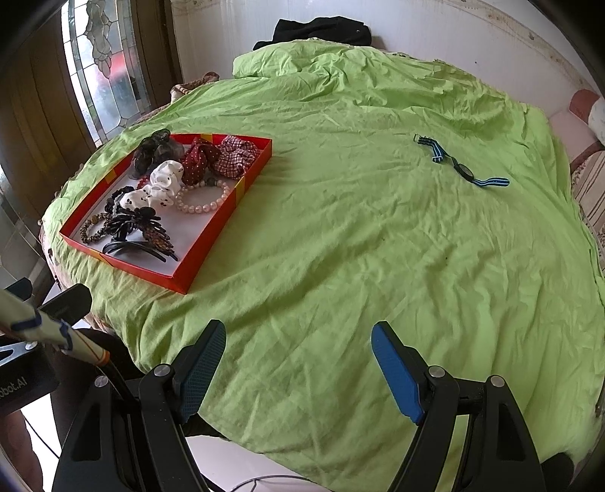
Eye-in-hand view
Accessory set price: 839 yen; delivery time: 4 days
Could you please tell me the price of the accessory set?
The accessory set costs 839 yen.

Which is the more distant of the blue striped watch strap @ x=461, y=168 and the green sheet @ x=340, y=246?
I think the blue striped watch strap.

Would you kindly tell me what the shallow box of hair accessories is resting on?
The box is resting on the green sheet.

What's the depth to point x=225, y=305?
About 18.6 centimetres from the camera.

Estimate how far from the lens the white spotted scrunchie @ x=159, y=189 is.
It's about 22.5 centimetres away.

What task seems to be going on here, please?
Sorting or tidying accessories

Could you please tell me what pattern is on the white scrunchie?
The white scrunchie has dark spots on it.

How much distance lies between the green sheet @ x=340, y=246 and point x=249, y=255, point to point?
Roughly 9.1 centimetres.

